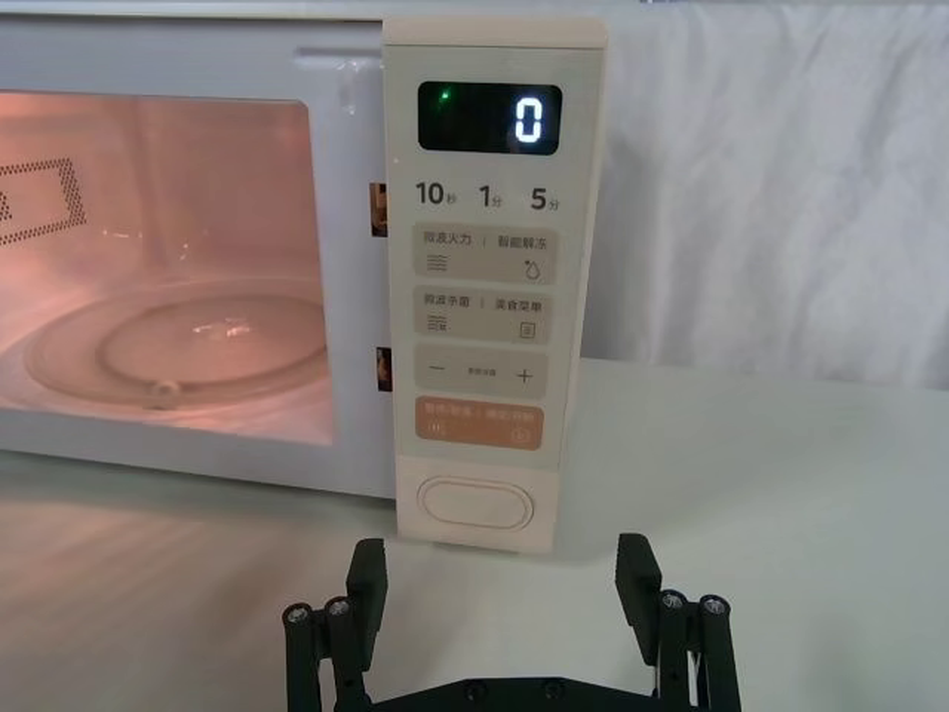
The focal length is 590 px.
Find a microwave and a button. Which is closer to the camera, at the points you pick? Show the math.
Microwave: pixel (294, 241), depth ≈ 57.1 cm
Button: pixel (452, 500), depth ≈ 28.9 cm
Depths: 28.9 < 57.1
Closer: button
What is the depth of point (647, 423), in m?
0.440
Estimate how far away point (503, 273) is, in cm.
23.7
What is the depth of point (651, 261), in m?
0.582
